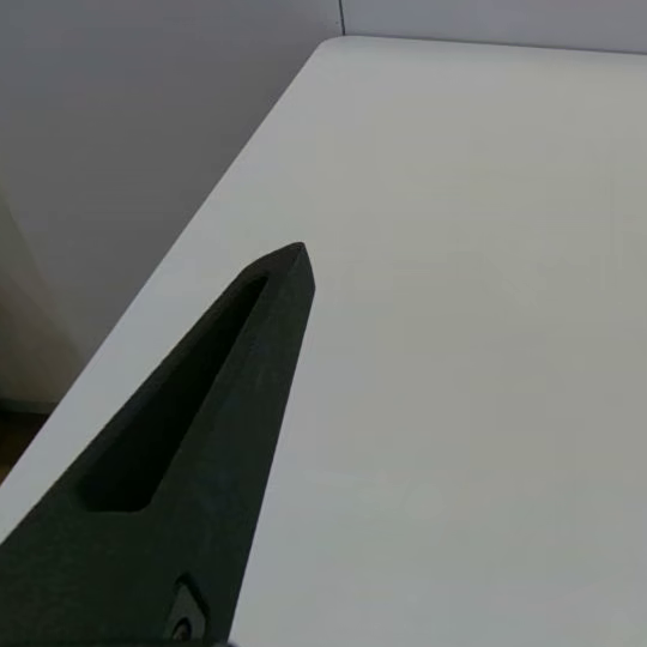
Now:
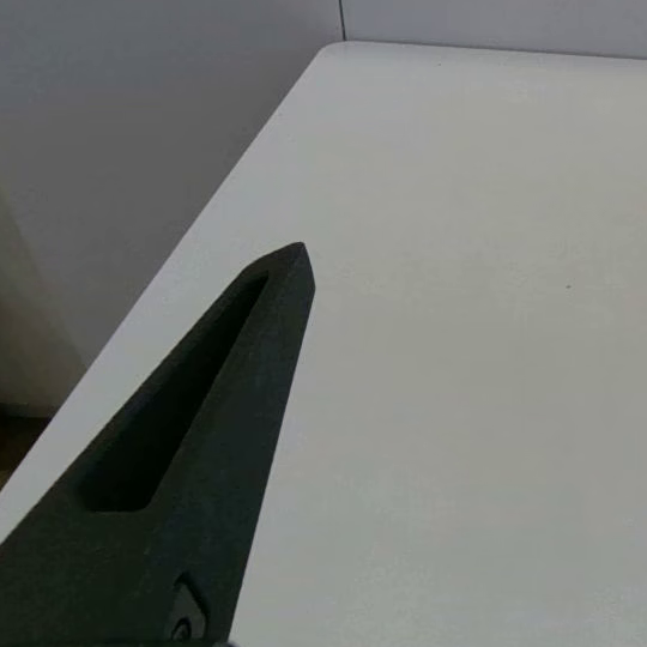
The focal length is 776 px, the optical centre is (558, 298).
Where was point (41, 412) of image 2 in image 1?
[40, 408]
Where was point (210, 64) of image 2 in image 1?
[208, 59]
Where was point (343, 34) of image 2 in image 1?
[342, 29]
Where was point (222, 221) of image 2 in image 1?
[220, 217]
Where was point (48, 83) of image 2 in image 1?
[46, 78]
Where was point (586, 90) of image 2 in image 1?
[587, 86]
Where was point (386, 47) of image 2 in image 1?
[386, 42]
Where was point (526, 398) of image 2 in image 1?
[527, 396]
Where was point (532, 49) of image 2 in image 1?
[533, 44]
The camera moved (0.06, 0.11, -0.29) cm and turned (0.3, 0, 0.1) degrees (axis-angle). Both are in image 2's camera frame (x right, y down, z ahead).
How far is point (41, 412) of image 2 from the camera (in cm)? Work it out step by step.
Match in image 1: (40, 408)
Lens distortion: small
With the camera's turn undone = (40, 408) rotated by (-0.3, 0, -0.1) degrees = (40, 413)
Disparity in x = 40 − 41 = -1 px, too small to triangulate
Depth ≈ 114.6 cm
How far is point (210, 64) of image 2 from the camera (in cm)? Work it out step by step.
Match in image 1: (208, 59)
Lens distortion: small
With the camera's turn undone = (208, 59) rotated by (-0.3, 0, -0.1) degrees = (208, 64)
Disparity in x = 208 − 210 = -2 px, too small to triangulate
Depth ≈ 70.7 cm
